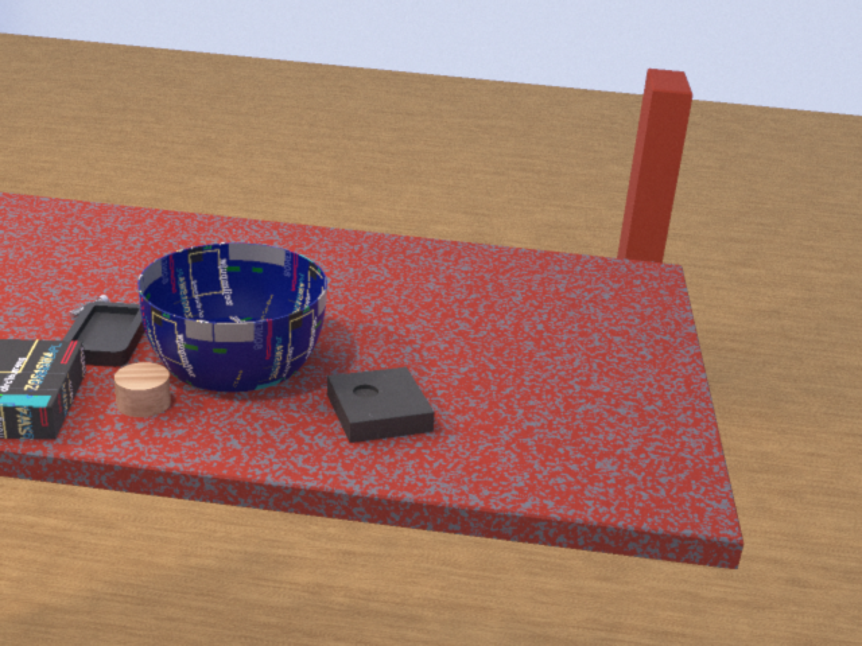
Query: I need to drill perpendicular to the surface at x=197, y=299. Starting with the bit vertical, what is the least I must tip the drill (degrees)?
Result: 71
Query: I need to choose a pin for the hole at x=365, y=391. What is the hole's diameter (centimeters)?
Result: 2.3
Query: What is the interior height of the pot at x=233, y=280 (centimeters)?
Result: 7.5
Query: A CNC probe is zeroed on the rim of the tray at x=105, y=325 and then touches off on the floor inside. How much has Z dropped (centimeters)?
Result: 0.8
